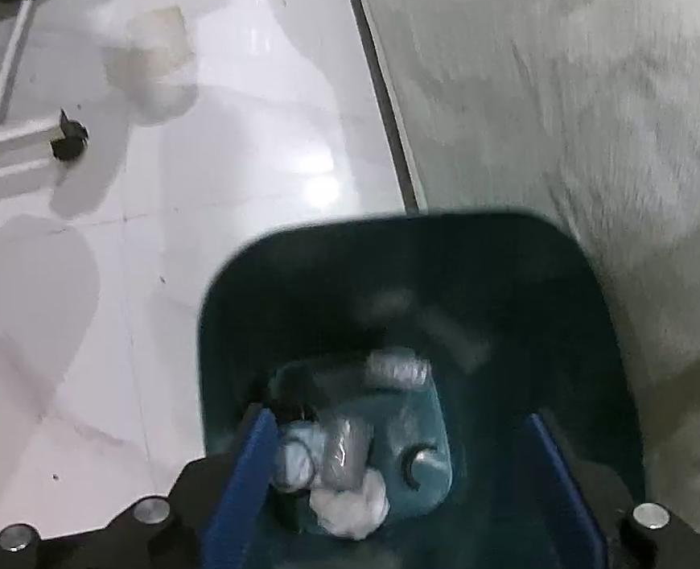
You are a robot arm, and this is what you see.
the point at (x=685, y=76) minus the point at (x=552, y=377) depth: -13.0 cm
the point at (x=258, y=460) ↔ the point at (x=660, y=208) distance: 21.3 cm
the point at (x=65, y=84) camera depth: 57.0 cm
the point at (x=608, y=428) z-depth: 25.4 cm
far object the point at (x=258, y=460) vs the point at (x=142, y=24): the point at (x=142, y=24)
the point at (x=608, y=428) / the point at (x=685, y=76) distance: 20.2 cm
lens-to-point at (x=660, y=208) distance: 20.5 cm
